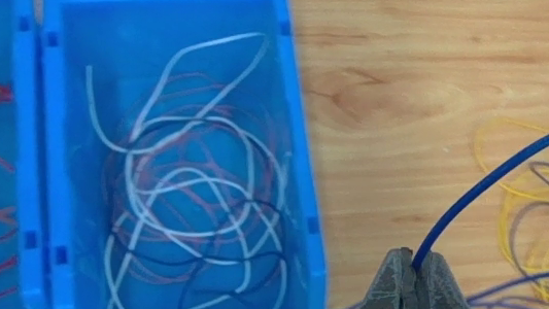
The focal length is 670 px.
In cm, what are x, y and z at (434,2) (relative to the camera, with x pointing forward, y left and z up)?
(60.1, -14.6, 13.9)

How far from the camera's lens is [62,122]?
431mm

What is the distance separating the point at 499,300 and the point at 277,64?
0.837 feet

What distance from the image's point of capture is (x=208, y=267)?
511 millimetres

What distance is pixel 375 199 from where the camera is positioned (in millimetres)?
538

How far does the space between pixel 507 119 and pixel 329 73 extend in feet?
0.528

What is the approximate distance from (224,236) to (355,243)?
101mm

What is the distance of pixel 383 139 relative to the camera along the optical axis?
1.820ft

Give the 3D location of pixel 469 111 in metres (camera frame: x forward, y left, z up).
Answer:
(0.567, -0.170, 0.038)

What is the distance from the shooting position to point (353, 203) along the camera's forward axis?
53.6 cm

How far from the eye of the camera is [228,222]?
52.3 centimetres

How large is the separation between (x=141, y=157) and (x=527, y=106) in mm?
327

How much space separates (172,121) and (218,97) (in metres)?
0.040

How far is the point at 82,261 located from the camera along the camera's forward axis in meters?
0.432

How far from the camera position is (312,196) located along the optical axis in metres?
0.421

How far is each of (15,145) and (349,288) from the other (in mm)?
267

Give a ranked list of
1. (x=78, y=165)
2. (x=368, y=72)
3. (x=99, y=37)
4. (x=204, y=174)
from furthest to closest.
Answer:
(x=368, y=72) > (x=204, y=174) > (x=99, y=37) > (x=78, y=165)

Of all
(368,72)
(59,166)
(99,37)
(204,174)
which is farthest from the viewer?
(368,72)

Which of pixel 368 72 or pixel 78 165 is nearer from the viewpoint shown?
pixel 78 165

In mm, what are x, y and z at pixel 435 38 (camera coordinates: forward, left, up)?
(589, -144, 104)

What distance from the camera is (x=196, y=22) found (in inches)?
19.22

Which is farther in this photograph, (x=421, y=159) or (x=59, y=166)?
(x=421, y=159)

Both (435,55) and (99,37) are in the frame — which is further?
(435,55)
